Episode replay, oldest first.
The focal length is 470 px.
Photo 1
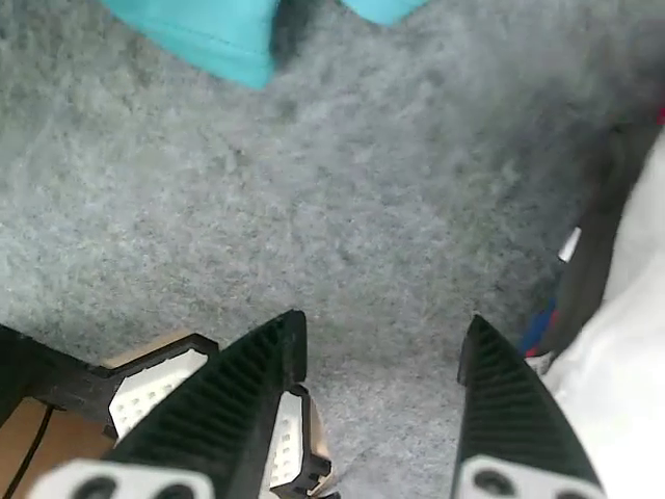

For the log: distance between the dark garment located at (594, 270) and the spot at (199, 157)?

15.0 centimeters

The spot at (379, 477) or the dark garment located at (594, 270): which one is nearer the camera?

the dark garment located at (594, 270)

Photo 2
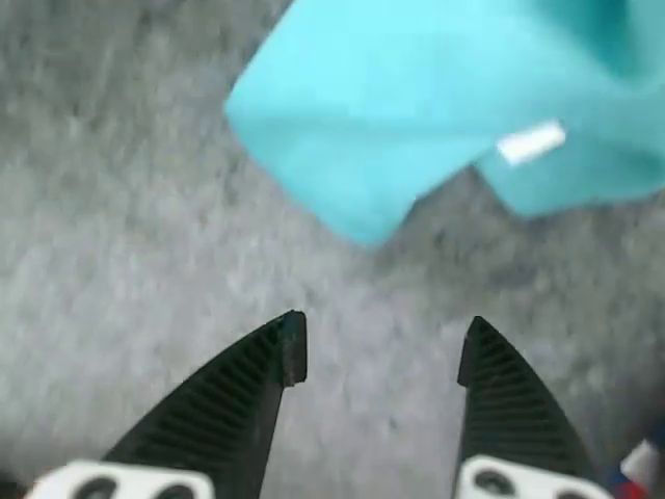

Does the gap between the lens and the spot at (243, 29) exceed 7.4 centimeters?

yes

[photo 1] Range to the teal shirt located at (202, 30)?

14.4 centimeters

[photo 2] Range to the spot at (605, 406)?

18.3 centimeters

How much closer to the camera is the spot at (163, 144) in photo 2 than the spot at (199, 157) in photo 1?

4.7 centimeters

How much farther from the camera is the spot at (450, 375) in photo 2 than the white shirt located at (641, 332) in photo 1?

4.2 centimeters

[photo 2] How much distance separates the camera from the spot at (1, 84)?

13.6 centimeters

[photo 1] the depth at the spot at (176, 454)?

8.1 centimeters

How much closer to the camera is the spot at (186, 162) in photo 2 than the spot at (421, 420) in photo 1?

11.4 centimeters

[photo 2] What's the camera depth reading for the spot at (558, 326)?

16.9 centimeters

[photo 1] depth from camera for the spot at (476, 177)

18.8 centimeters

